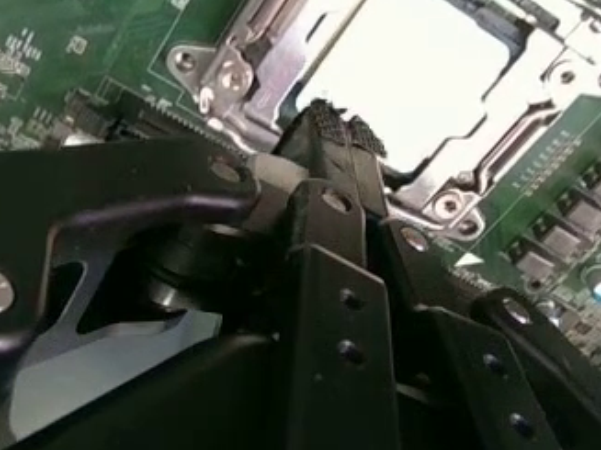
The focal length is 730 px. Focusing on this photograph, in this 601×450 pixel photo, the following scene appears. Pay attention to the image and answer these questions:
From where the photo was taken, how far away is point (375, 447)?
71 mm

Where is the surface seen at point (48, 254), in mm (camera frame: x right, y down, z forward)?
(-27, 3, 78)

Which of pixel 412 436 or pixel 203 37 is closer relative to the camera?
pixel 412 436

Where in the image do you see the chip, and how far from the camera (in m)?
(429, 57), 0.177 m

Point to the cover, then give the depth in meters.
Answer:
(254, 2), 0.172 meters

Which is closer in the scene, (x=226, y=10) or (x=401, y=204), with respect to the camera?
(x=226, y=10)

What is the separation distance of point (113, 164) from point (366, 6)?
0.308ft

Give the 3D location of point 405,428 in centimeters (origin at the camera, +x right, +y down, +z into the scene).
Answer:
(1.2, 2.4, 8.7)

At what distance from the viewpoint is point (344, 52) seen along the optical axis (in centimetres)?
17.6

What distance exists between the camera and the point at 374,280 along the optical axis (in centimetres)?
10.1

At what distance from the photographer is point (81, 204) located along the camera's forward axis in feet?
0.285

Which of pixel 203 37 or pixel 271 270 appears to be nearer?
pixel 271 270

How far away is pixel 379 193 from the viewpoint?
0.136 meters

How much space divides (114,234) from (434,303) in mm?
48

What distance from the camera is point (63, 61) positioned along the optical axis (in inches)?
7.35

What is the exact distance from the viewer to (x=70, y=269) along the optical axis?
9.2cm

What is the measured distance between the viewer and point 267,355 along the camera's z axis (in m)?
0.086

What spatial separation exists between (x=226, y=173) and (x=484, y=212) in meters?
0.120

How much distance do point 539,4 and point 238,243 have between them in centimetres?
11.0
